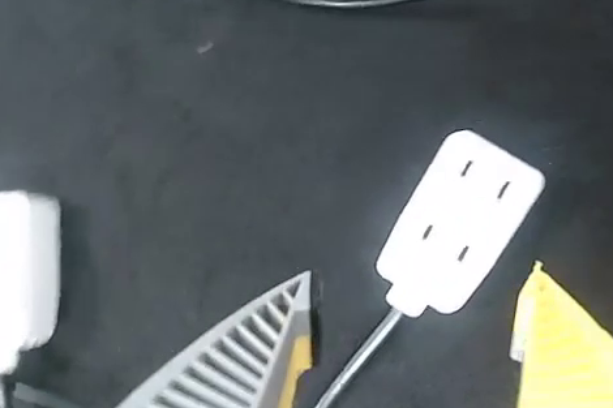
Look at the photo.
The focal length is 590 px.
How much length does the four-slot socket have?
I make the four-slot socket about 5.8 centimeters.
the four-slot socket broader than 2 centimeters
yes
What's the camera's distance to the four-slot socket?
Approximately 17.8 centimeters.
